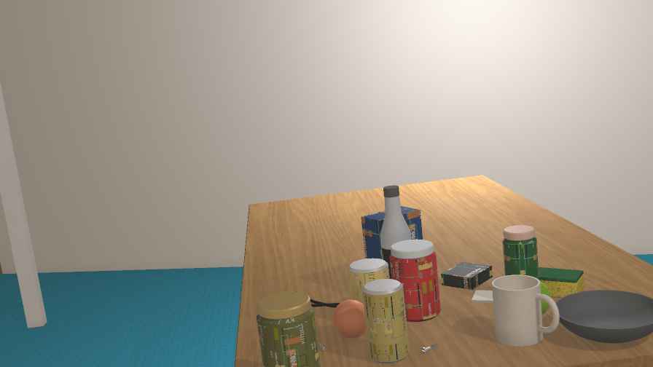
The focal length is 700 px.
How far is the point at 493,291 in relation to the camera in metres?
1.15

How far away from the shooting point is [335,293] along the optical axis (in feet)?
4.83

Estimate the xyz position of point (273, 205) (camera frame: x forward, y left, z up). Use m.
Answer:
(2.406, 0.182, -0.076)

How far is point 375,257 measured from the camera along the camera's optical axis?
4.628 feet

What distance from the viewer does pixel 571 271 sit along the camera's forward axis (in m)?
1.33

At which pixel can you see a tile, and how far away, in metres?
(482,296), 1.348 metres

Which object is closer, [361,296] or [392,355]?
[392,355]

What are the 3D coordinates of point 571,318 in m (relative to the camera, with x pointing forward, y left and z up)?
(1.179, -0.412, -0.228)

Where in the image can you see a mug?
[520, 310]

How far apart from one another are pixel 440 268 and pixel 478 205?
578 mm

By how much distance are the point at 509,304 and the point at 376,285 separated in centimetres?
21.5

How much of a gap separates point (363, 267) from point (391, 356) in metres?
0.20

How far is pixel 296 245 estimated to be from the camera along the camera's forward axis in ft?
6.16

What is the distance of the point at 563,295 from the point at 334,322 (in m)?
0.44

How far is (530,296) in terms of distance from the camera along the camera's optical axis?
1.11 meters

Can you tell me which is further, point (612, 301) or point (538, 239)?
point (538, 239)

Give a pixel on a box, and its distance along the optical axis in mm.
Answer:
(466, 275), 1414 mm

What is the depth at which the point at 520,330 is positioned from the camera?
1124 mm

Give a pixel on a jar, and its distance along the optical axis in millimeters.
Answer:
(417, 278), 1251 millimeters

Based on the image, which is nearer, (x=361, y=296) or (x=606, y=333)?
(x=606, y=333)

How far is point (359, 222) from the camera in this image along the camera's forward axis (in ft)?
6.71
